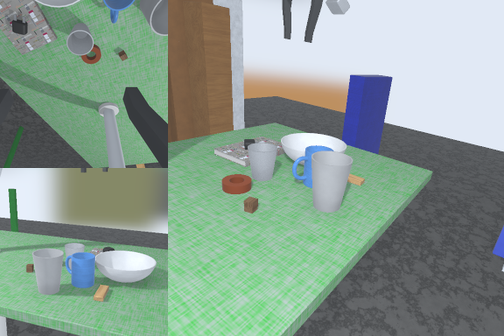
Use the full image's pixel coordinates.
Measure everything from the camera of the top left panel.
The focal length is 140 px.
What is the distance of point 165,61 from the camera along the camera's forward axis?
1.532 feet

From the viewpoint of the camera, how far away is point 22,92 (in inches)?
22.67

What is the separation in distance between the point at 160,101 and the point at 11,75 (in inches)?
24.55

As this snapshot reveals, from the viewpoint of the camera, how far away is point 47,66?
48.2 cm

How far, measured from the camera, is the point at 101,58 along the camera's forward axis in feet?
1.50

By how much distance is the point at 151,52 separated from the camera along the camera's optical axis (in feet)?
1.45

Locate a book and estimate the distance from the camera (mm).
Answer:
[11,3], 328 mm

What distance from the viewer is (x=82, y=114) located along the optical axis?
68.1 centimetres

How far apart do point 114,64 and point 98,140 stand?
566 millimetres

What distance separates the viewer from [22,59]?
460 mm

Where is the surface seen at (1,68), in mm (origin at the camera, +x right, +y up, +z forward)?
(-306, 55, 489)

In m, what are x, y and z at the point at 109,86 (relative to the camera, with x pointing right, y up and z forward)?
(0.100, -0.011, 0.549)

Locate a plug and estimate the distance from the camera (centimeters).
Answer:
(19, 25), 34.2 centimeters

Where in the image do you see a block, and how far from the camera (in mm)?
(122, 55), 424 mm

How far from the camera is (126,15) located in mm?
366

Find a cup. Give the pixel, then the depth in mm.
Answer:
[80,40], 401 mm
